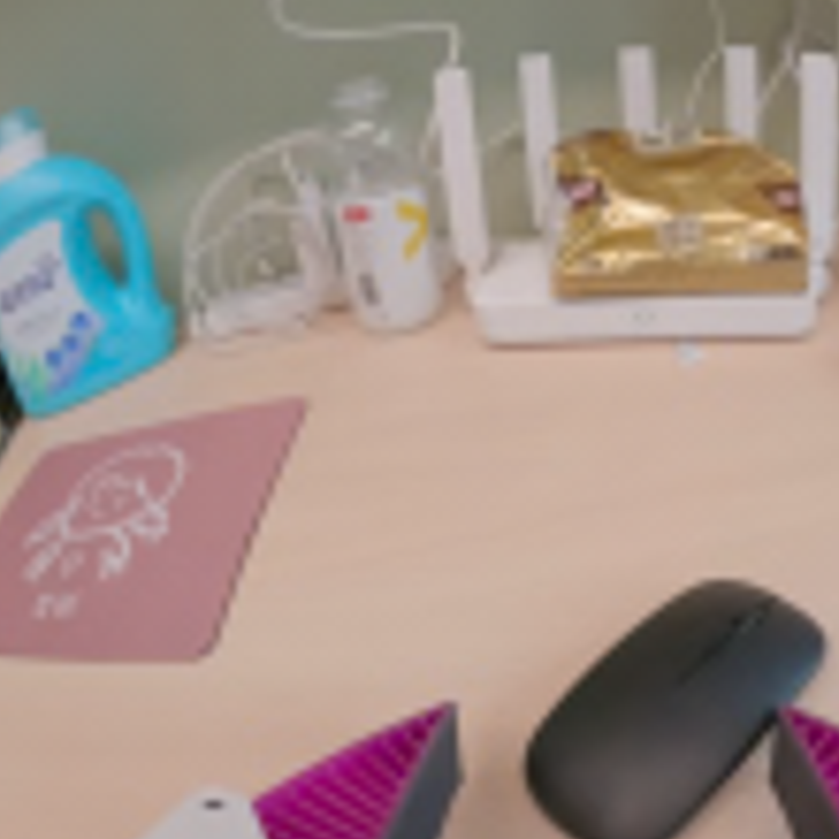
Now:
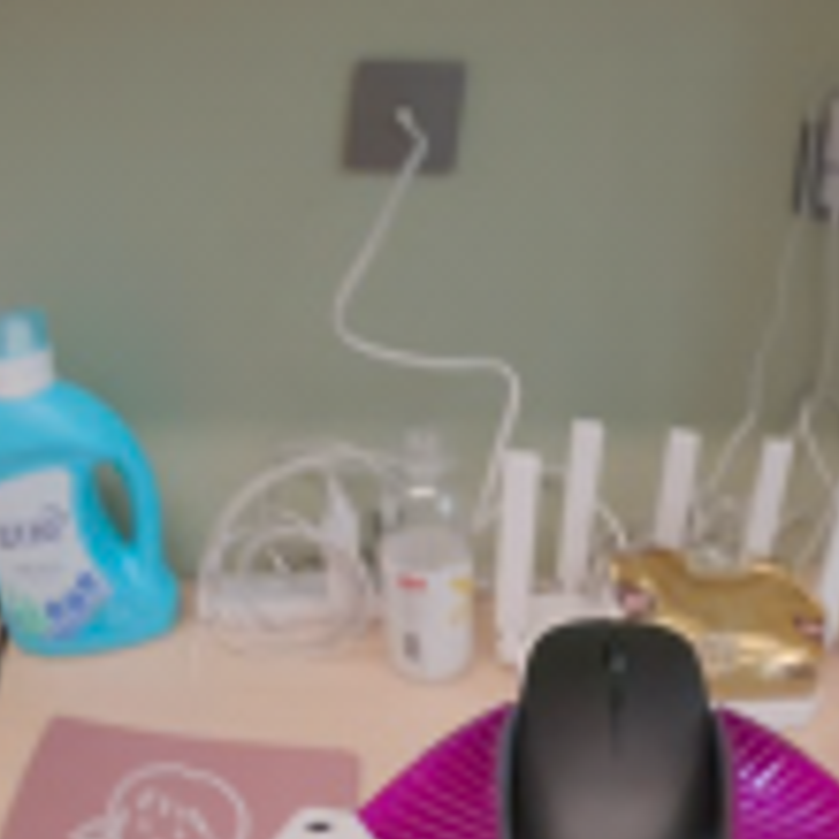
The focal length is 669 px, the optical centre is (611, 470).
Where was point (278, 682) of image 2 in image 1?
[251, 365]
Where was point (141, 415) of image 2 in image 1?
[132, 174]
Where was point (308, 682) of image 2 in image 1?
[280, 358]
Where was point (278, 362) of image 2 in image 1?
[245, 85]
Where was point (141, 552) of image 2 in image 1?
[133, 286]
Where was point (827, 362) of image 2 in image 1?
[805, 3]
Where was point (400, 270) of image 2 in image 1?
out of view
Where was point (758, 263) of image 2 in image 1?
out of view
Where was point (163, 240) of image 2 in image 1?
[137, 23]
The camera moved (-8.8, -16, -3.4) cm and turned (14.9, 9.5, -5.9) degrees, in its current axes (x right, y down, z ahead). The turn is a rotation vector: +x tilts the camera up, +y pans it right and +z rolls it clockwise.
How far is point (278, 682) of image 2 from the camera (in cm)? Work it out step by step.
In image 1: (251, 365)
Lens distortion: too large to triangulate
Estimated depth ≈ 44.4 cm
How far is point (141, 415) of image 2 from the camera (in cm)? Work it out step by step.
In image 1: (132, 174)
Lens distortion: too large to triangulate
Estimated depth ≈ 46.9 cm
